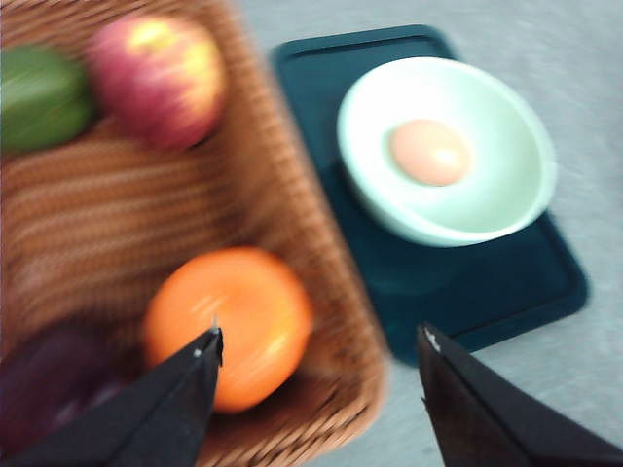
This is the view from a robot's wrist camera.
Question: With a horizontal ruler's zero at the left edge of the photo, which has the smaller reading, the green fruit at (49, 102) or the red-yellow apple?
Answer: the green fruit

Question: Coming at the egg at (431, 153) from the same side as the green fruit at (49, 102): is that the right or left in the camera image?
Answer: left

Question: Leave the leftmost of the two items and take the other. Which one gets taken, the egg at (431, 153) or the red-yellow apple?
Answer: the egg

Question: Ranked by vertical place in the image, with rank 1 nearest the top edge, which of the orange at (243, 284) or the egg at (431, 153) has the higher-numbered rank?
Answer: the orange

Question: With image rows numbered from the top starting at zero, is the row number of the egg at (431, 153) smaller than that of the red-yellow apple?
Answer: no

